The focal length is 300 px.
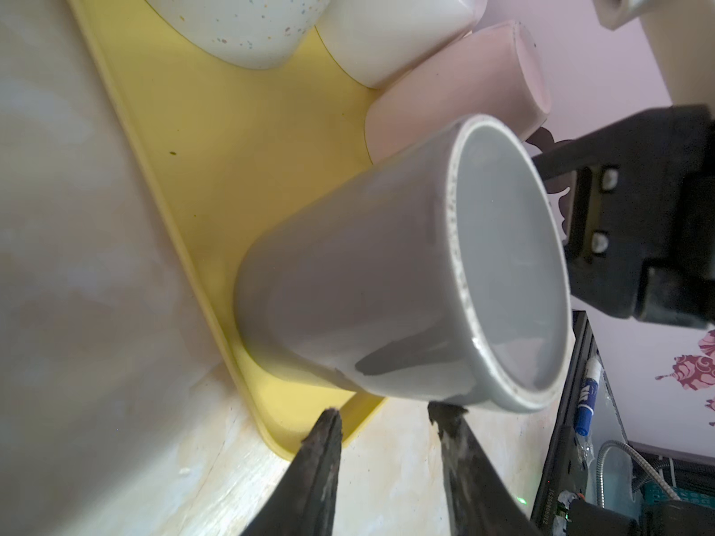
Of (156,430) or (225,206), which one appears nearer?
(156,430)

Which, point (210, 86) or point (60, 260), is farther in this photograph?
point (210, 86)

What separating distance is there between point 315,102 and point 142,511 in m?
0.196

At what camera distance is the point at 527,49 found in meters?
0.151

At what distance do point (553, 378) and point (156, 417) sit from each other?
0.448 ft

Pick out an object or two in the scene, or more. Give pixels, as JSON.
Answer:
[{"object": "mug", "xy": [372, 288]}]

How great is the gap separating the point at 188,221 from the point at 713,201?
181mm

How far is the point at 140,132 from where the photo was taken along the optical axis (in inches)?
5.06

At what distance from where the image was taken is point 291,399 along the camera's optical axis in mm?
152

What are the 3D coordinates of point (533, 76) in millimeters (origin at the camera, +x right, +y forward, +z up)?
(96, 150, 98)

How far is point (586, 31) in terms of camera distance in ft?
1.117

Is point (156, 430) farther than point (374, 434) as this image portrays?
No

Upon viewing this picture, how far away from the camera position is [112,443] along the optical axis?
0.378 feet

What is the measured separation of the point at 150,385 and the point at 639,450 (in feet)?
2.524

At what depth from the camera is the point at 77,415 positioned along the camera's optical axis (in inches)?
4.37

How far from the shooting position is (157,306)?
0.418 feet

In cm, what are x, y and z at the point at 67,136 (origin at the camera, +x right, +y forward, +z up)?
(-10.4, 11.8, 4.5)

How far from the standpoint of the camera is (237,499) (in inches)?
5.33
